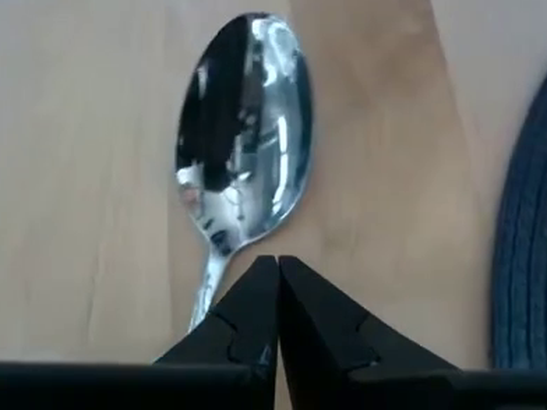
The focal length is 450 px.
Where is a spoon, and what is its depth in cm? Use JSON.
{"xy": [244, 126], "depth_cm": 13.3}
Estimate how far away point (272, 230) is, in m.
0.136
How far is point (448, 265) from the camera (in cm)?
12.7
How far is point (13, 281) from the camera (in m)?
0.143
